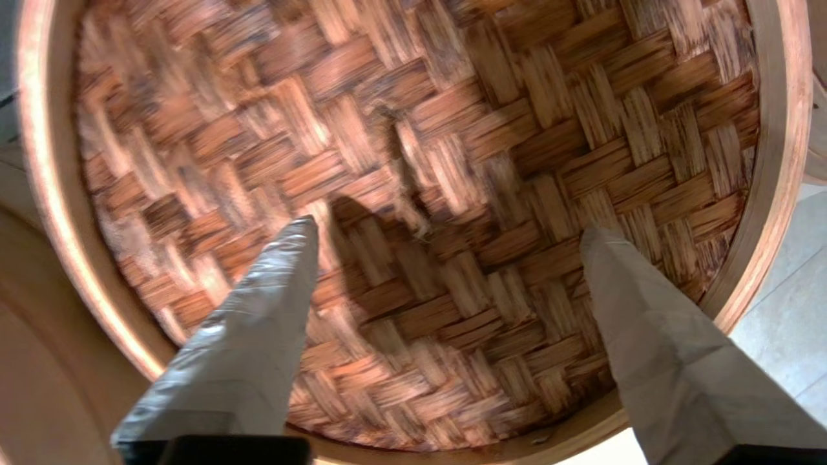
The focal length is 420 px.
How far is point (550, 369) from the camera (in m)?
0.165
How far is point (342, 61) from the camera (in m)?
0.134
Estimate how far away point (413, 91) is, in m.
0.135
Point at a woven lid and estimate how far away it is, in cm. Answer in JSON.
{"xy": [469, 126], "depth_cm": 13.7}
